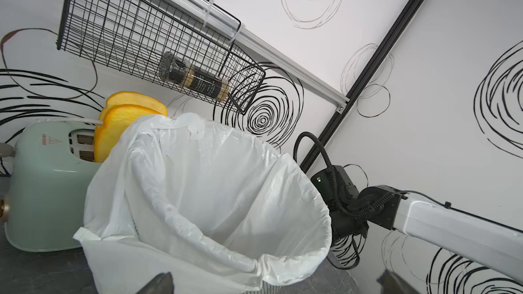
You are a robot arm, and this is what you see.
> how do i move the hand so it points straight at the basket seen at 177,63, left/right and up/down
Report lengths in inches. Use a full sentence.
Pointing the fingers straight at the basket seen at 177,63 calls for a shift of 6 inches to the left and 2 inches up.
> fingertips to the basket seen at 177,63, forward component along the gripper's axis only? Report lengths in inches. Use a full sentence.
To be level with the basket seen at 177,63, the gripper must still advance 11 inches.
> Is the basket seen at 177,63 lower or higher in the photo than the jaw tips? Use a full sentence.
The basket seen at 177,63 is higher in the photo.
